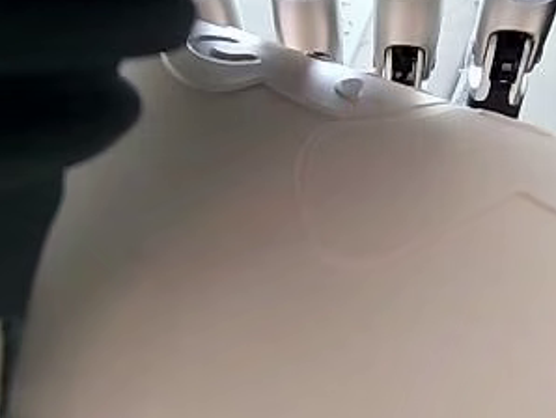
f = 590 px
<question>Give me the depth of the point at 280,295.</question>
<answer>9.6 cm</answer>
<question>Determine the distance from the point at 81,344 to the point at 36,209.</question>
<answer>3.3 cm</answer>
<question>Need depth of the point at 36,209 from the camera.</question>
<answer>7.2 cm</answer>
